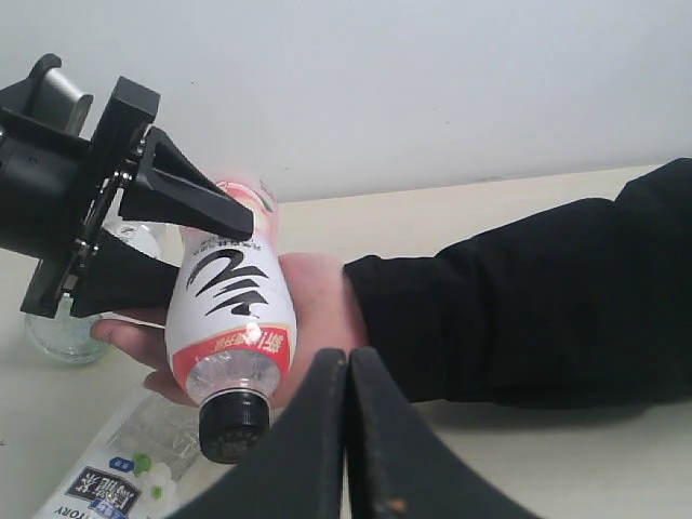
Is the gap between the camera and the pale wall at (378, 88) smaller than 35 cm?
no
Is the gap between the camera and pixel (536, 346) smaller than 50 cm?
yes
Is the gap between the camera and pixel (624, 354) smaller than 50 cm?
yes
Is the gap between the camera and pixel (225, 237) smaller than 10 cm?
no
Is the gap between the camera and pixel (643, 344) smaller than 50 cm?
yes
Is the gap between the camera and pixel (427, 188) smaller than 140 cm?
yes
